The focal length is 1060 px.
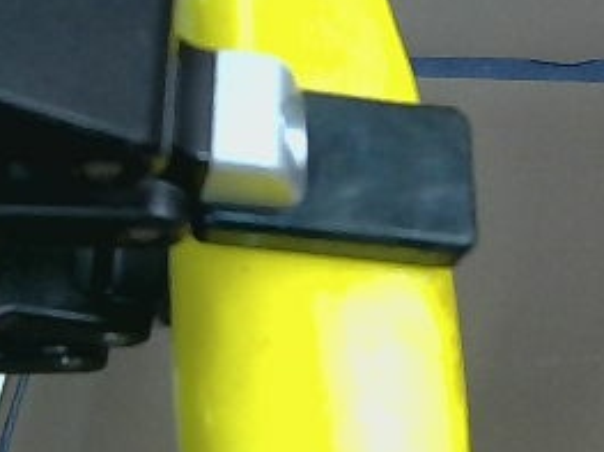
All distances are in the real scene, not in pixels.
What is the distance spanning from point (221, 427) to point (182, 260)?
25mm

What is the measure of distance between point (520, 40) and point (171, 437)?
0.853 ft

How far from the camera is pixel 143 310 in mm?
170

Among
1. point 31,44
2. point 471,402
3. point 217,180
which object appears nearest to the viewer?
point 31,44

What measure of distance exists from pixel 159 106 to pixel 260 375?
40 millimetres

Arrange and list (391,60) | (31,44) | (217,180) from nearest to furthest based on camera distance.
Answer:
(31,44)
(217,180)
(391,60)

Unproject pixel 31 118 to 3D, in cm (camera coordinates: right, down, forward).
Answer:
(-3.0, -1.2, 11.4)

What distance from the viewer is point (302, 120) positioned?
140mm

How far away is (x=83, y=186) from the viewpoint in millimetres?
126

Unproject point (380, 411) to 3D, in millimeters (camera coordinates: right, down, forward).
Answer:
(10, 24, 141)

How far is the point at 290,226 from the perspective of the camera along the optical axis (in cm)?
14.0

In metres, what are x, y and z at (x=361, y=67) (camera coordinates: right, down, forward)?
(0.009, -0.024, 0.158)

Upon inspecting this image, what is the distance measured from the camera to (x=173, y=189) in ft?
0.442

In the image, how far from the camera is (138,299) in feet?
0.554

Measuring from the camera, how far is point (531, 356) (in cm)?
43.1

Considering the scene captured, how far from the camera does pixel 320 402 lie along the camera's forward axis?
13.9cm

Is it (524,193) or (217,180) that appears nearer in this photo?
(217,180)

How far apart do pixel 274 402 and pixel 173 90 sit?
0.142ft

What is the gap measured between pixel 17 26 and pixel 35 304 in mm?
64

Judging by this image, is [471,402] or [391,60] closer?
[391,60]

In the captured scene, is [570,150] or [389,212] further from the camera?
[570,150]

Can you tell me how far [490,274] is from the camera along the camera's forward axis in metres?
0.452

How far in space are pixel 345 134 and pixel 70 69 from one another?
4.4 cm
